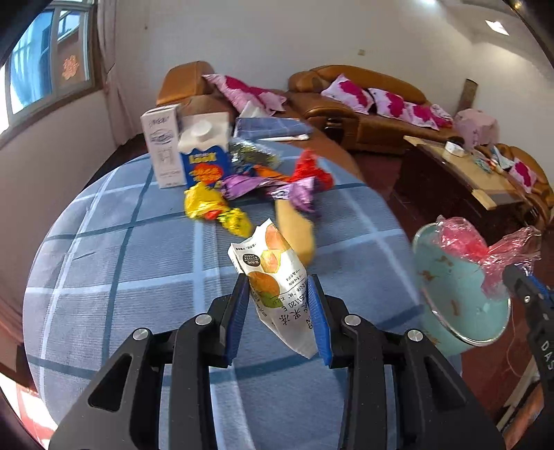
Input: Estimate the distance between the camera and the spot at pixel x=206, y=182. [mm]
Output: about 310 mm
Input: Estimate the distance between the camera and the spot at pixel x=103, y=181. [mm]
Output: about 326 mm
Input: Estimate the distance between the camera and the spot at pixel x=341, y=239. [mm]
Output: about 242 mm
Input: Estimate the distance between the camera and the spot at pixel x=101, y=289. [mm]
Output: about 175 mm
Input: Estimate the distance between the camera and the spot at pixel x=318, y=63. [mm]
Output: about 1948 mm
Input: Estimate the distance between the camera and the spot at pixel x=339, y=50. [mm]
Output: about 1842 mm
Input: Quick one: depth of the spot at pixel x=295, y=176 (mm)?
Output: about 269 mm
